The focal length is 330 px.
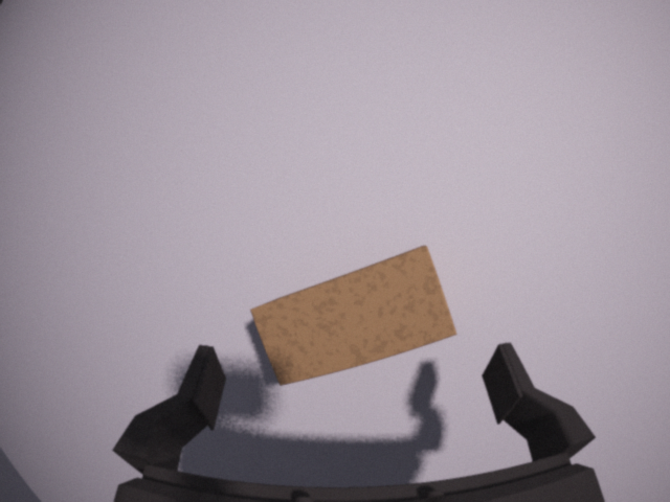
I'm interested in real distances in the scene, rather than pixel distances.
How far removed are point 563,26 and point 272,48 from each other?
19.1 centimetres

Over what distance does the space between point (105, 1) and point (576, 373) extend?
0.532m

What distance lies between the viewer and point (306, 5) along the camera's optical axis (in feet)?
0.584

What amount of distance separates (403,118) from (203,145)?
0.410ft

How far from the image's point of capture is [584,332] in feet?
0.480

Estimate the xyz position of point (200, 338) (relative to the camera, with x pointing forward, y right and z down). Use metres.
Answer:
(0.199, -0.088, 0.057)

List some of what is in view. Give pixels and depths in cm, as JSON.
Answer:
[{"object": "box", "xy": [355, 318], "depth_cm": 13.6}]

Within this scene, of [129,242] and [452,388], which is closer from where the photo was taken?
[452,388]

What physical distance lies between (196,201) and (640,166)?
0.279 meters

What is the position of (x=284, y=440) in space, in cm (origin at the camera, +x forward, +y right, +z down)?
(18.8, -3.3, 12.2)

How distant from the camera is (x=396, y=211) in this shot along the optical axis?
0.170 m

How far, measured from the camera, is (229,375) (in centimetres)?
19.5

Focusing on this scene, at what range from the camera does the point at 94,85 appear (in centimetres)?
22.5

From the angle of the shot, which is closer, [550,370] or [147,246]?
[550,370]

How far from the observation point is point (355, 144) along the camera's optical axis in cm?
17.4

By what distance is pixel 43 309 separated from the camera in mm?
248

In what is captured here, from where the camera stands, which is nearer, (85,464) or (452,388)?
(452,388)

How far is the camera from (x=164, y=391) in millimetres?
209
